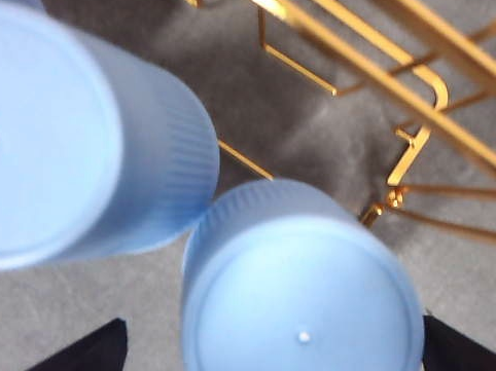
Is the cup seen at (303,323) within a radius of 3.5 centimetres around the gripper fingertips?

Yes

